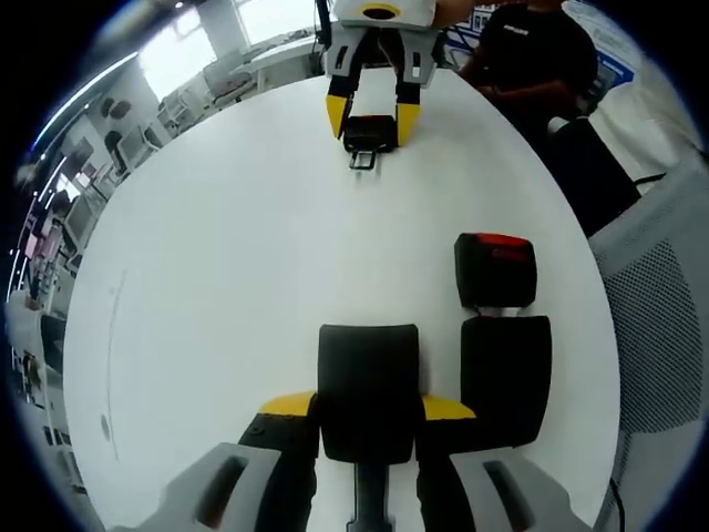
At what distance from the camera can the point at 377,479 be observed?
0.081 meters

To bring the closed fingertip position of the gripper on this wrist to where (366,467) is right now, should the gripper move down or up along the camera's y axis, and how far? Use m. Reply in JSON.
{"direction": "down", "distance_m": 0.026}

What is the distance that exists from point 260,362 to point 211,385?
2.04 inches

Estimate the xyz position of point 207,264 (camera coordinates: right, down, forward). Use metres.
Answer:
(-0.144, -0.017, 0.182)

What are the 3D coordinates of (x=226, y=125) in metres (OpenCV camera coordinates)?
(-0.256, -0.294, 0.311)

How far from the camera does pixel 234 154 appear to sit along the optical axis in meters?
0.252

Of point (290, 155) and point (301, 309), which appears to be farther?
point (290, 155)

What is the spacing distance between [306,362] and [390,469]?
88mm

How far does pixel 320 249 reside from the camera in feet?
0.565

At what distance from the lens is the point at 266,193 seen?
8.10 inches

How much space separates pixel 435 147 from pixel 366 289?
169 millimetres

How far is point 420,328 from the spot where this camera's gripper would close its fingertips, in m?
0.052

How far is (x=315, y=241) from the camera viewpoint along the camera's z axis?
0.176m

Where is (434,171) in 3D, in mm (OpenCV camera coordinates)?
(66, -103, 193)

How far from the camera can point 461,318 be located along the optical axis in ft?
0.464

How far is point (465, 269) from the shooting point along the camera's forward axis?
0.128 meters

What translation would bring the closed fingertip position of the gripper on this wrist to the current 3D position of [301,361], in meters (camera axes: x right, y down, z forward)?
(-0.043, -0.008, 0.027)

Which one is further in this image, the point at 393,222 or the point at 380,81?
the point at 380,81

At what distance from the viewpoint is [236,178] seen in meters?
0.225

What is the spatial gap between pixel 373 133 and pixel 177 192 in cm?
28.7

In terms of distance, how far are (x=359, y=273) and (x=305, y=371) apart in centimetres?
7.5

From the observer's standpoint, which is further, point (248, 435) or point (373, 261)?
point (373, 261)

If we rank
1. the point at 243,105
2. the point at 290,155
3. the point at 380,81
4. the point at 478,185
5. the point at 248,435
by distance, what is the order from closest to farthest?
the point at 248,435
the point at 478,185
the point at 290,155
the point at 380,81
the point at 243,105

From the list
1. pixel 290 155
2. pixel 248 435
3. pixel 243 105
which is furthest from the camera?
pixel 243 105

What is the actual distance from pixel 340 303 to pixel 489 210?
0.469 feet

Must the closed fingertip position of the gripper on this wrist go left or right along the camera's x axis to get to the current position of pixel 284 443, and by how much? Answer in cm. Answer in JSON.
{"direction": "left", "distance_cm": 3.0}

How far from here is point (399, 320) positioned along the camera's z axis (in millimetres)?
146
